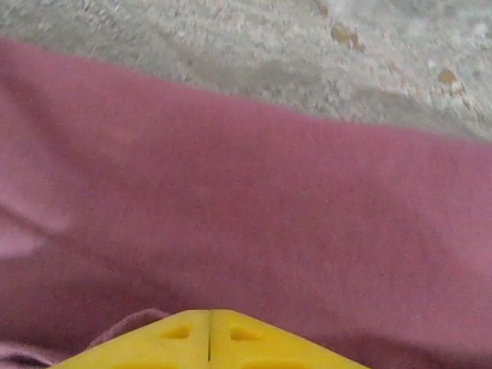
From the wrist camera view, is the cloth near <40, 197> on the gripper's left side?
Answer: yes
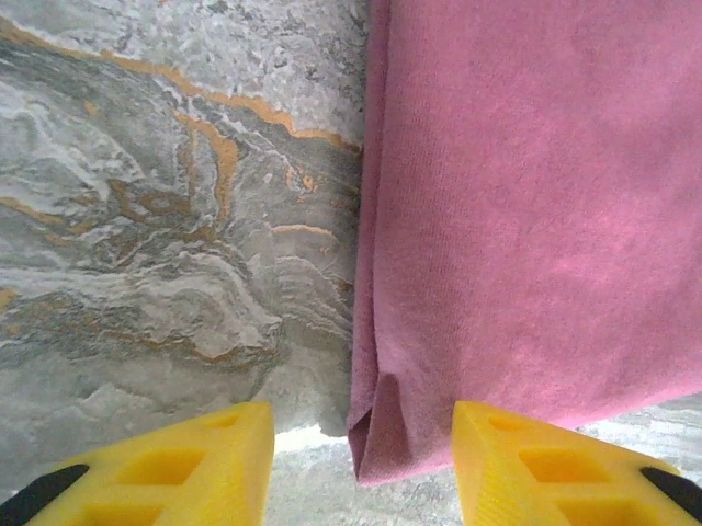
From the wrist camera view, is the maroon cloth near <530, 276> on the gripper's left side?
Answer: no
